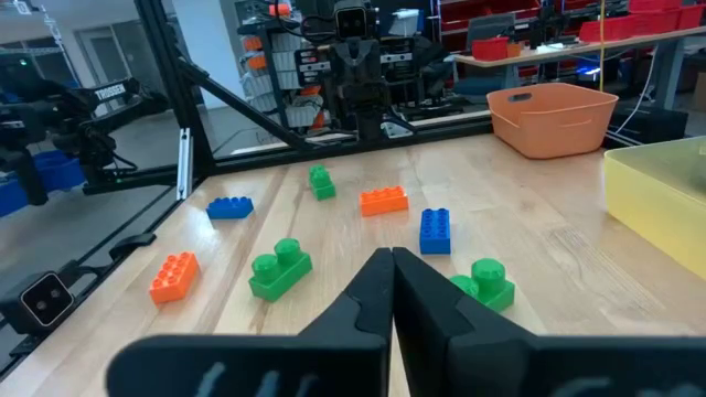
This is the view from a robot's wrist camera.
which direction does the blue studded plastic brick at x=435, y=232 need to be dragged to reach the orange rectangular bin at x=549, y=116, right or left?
Right

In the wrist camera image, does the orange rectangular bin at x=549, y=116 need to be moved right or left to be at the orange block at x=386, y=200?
Left

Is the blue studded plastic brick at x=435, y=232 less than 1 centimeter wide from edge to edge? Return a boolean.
False

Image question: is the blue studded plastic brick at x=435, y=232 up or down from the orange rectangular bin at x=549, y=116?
Down

